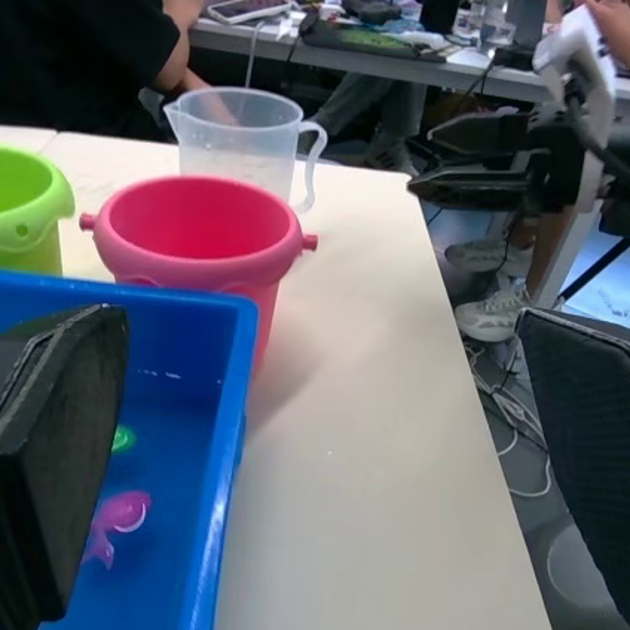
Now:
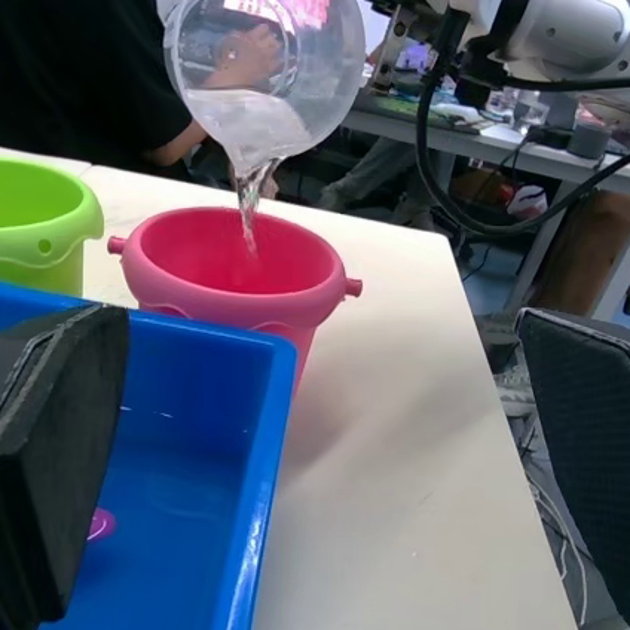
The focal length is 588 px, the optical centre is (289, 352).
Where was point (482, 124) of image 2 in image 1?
[448, 50]
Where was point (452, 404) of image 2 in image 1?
[413, 341]
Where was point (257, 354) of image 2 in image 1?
[223, 313]
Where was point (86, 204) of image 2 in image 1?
[56, 185]
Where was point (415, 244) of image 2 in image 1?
[377, 188]
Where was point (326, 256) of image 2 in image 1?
[283, 214]
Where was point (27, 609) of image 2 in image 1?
on the gripper
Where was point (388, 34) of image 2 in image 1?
out of view
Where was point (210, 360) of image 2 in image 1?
[181, 323]
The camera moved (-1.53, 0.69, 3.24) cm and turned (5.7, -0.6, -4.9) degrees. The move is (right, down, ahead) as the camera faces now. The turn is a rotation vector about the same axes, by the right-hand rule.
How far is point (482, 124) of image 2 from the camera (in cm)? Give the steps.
Same point in image 1: (448, 50)
Lens distortion: small
Without the rotation = (448, 50) rotated by (-5.7, 0.6, 4.9) degrees = (469, 134)
Shift in x = 469 − 482 = -13 px
Pixels from centre = 469 − 289 = 180 px
Depth = (focal length × move right − pixels from centre × move ahead) / shift = (588 × (-1.53) − 180 × 3.24) / (-13) = (-899.64 − 583.2) / (-13) = -1482.84 / (-13) = 114.1 cm
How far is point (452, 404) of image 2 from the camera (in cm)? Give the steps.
Same point in image 1: (413, 341)
Lens distortion: small
Without the rotation = (413, 341) rotated by (-5.7, 0.6, 4.9) degrees = (418, 411)
Shift in x = 418 − 452 = -34 px
Pixels from centre = 418 − 289 = 129 px
Depth = (focal length × move right − pixels from centre × move ahead) / shift = (588 × (-1.53) − 129 × 3.24) / (-34) = (-899.64 − 417.96) / (-34) = -1317.6 / (-34) = 38.8 cm
